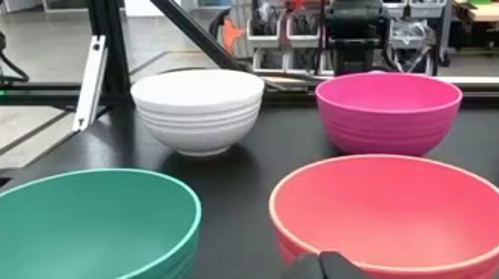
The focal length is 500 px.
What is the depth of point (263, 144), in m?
0.59
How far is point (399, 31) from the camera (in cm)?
216.6
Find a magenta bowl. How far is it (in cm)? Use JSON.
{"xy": [415, 114], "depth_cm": 45.5}
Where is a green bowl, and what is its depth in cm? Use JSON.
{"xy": [68, 256], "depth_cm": 35.5}
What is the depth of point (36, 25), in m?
5.17
